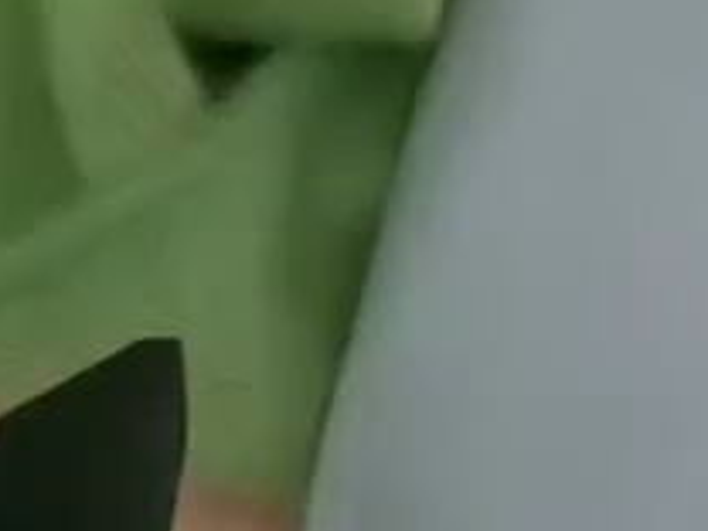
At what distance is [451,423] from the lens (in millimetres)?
171

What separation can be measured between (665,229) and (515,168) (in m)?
0.031

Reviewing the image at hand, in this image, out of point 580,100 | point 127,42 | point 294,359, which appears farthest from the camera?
point 580,100

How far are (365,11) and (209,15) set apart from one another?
0.022 metres

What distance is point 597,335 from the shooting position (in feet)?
0.596

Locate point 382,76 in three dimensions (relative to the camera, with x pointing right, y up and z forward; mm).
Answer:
(5, 29, 167)

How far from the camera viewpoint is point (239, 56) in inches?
6.03

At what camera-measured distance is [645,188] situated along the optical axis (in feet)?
0.610

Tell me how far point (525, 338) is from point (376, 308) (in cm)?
2.7

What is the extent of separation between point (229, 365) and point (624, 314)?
0.226 feet

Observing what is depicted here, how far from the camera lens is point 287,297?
0.159m

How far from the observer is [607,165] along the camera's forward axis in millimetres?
183

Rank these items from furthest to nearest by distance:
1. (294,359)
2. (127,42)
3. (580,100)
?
(580,100) > (294,359) > (127,42)

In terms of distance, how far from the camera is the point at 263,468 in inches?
6.35

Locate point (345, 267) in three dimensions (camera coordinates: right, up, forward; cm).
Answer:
(-0.1, 0.0, 16.7)

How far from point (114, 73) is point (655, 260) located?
9.8 centimetres

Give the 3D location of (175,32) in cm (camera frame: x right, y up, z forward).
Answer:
(-2.3, 3.0, 14.2)

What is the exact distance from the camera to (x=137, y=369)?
99 mm

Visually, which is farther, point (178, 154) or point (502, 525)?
point (502, 525)

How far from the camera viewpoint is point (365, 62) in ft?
0.540

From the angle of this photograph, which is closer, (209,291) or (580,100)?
(209,291)

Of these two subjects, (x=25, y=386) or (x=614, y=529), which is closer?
(x=25, y=386)

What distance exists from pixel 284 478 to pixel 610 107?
0.082 m
